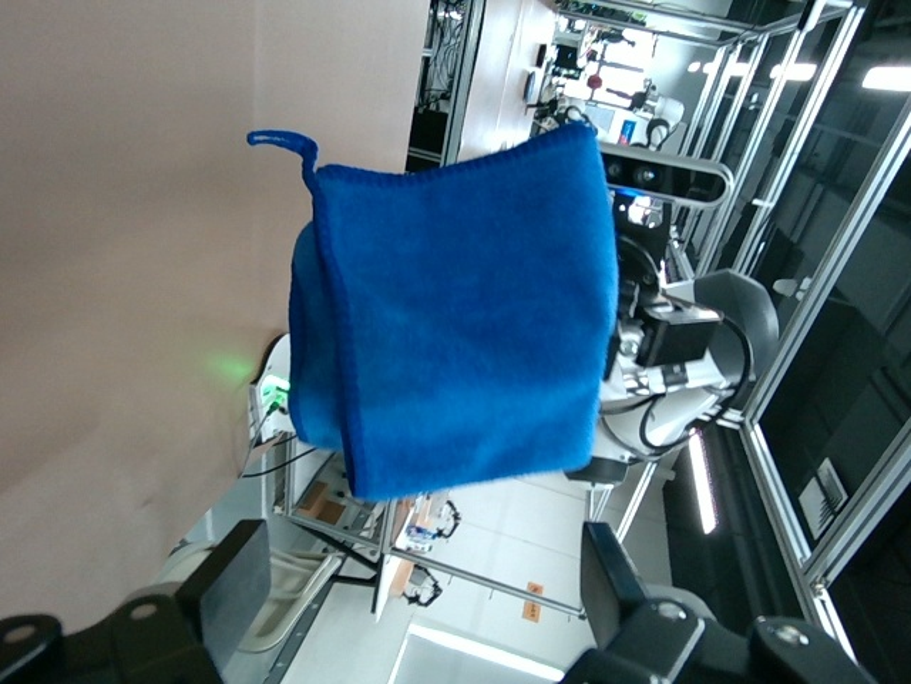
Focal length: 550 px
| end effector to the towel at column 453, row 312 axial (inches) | 3 |
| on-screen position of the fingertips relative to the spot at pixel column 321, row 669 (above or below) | above |
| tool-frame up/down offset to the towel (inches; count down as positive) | -3 |
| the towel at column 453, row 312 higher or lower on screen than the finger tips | higher |
